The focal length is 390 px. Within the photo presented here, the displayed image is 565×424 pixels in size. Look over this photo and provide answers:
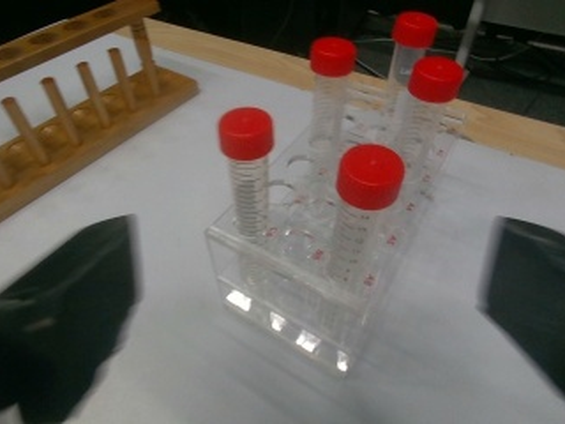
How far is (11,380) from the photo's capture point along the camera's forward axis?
0.184ft

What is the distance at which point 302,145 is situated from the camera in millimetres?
221

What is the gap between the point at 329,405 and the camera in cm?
19.2

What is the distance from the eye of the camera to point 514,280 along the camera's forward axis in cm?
8.1

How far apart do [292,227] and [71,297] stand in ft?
0.412

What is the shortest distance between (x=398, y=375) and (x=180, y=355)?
0.384 ft

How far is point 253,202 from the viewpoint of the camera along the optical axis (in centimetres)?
16.3

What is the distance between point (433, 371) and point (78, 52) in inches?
20.22

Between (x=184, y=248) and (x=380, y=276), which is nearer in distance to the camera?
(x=380, y=276)

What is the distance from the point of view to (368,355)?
20.9cm

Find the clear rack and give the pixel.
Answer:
[313, 299]

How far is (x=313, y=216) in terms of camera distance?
0.186 meters

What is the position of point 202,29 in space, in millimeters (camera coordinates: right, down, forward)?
(-313, -712, 1479)

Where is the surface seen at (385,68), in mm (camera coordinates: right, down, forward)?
(448, -626, 1678)

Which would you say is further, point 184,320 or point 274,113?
point 274,113

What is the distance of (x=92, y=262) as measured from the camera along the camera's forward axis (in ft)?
0.227

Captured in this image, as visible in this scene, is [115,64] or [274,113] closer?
[115,64]

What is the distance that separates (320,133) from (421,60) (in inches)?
2.50
